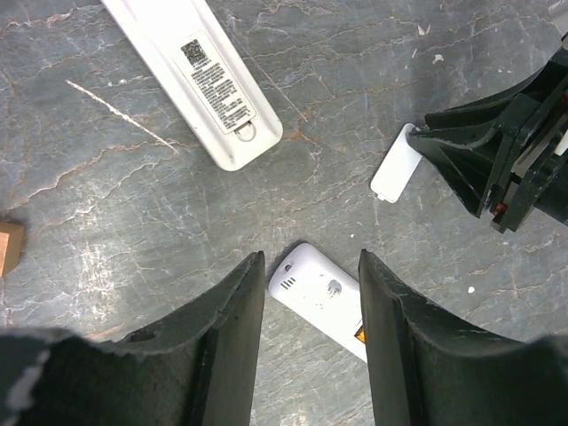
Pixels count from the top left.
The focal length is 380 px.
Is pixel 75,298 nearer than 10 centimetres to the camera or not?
no
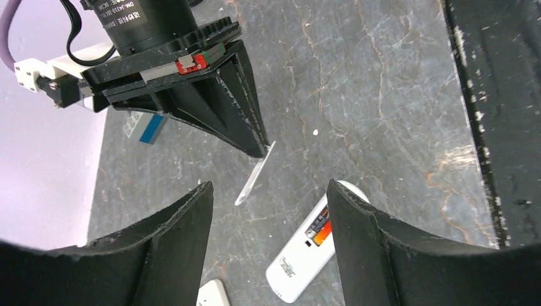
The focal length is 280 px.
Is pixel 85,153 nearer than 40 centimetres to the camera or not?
no
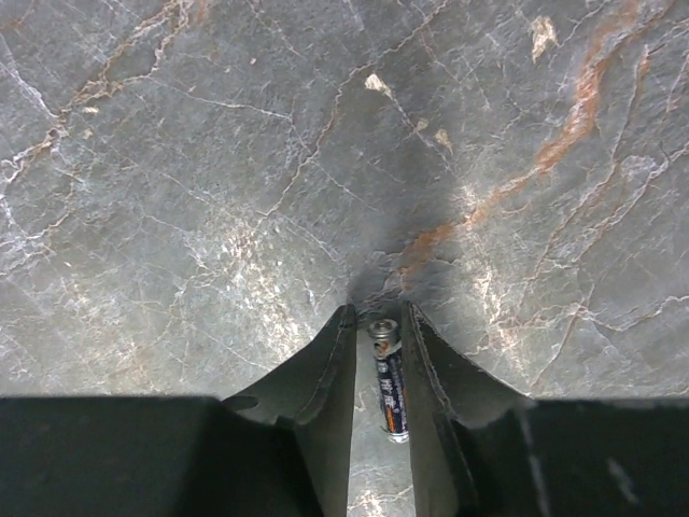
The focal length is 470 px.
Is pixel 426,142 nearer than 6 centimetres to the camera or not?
no
